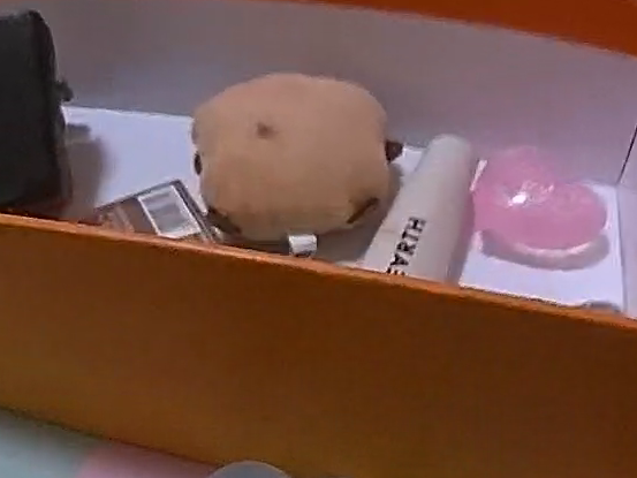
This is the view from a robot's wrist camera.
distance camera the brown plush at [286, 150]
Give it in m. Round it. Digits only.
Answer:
0.17
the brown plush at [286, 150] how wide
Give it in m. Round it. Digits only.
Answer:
0.05
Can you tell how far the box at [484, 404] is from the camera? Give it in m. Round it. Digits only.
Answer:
0.11
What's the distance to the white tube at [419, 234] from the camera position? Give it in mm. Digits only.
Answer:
167
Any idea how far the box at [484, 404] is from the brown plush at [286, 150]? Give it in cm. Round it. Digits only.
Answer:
9
